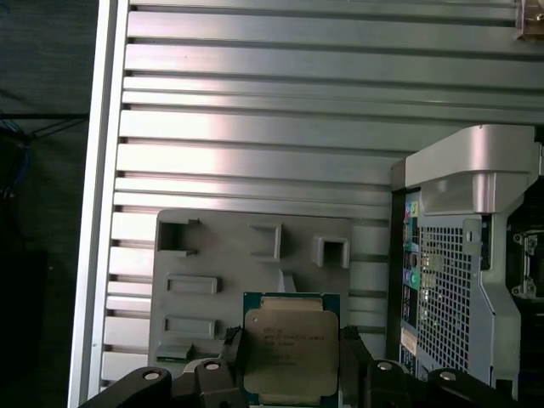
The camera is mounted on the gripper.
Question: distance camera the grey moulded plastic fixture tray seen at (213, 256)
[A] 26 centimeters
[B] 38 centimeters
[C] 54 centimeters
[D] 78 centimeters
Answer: B

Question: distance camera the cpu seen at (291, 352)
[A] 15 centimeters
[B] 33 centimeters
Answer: A

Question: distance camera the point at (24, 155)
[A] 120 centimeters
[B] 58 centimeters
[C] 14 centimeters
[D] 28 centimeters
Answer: A

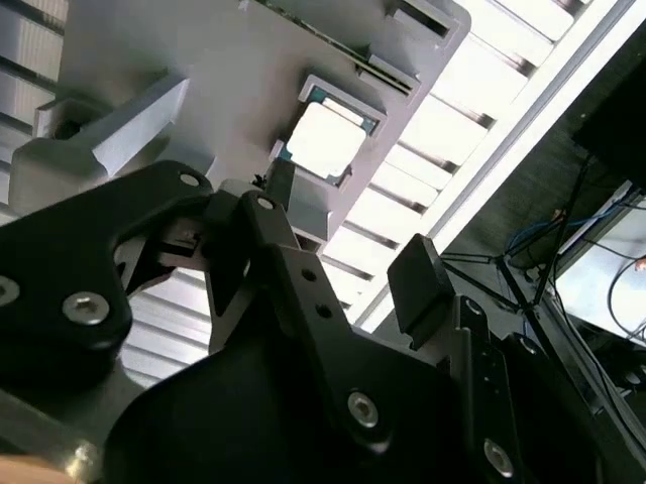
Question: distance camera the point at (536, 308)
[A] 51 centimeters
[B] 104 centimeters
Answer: B

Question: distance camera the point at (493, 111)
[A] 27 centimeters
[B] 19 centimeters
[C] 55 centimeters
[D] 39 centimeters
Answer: A

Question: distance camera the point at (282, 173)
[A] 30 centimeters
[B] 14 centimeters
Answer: B

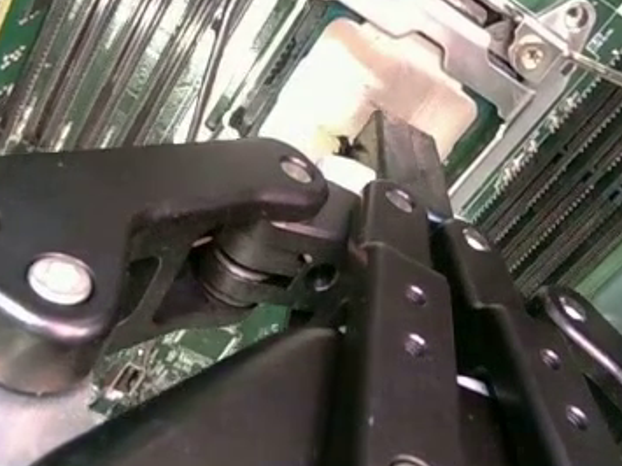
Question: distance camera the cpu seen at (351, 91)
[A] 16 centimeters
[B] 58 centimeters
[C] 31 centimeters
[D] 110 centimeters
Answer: A

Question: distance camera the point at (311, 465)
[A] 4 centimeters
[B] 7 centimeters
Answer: B

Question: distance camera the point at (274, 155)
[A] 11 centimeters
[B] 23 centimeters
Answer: A

